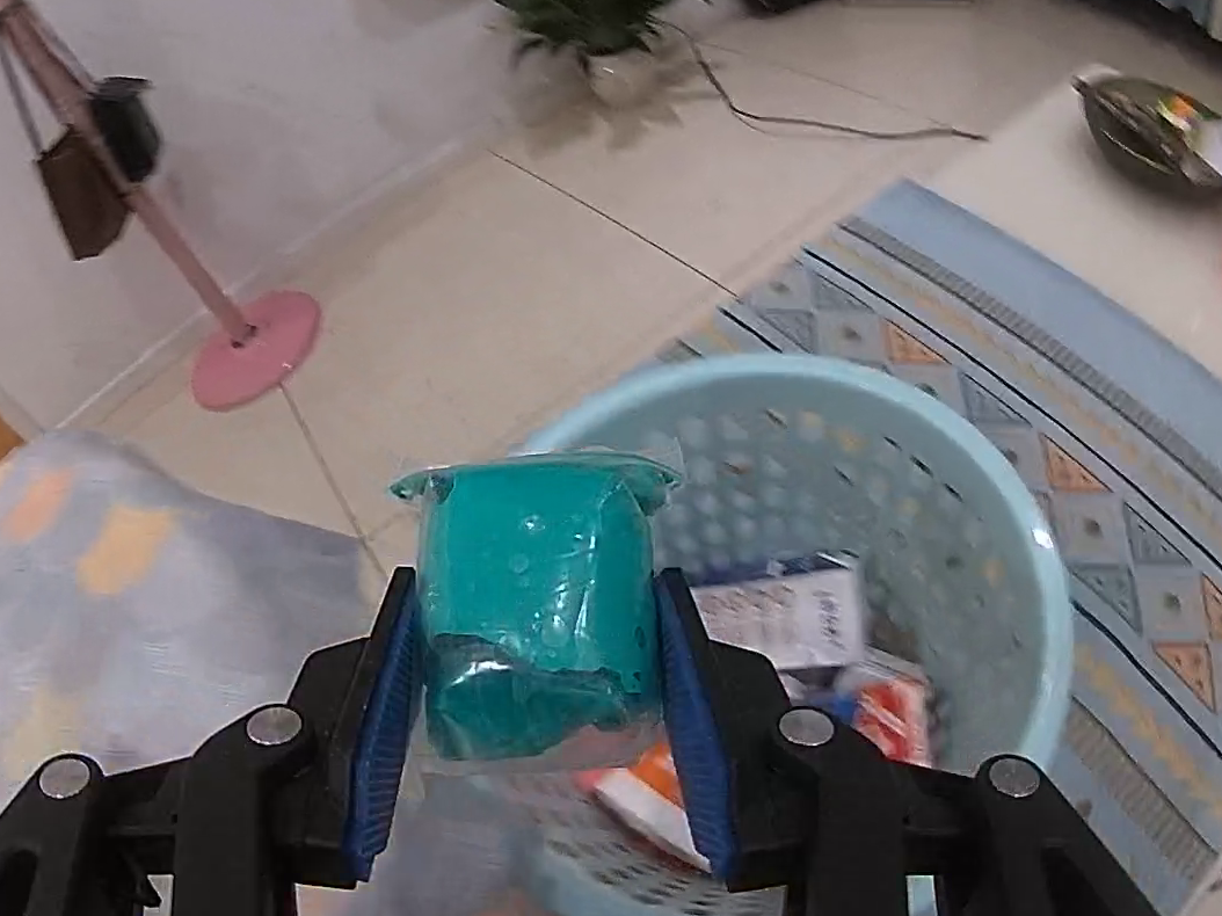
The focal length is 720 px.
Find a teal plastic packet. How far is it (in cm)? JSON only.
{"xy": [532, 595], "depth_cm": 10.2}
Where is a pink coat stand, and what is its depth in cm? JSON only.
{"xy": [169, 234], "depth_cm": 134.7}
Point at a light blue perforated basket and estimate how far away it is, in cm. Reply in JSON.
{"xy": [983, 500], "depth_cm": 26.7}
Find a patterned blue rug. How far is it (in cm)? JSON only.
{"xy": [1113, 465], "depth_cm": 46.8}
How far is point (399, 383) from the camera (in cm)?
138.7
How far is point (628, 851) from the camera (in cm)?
31.5
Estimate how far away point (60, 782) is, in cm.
6.2
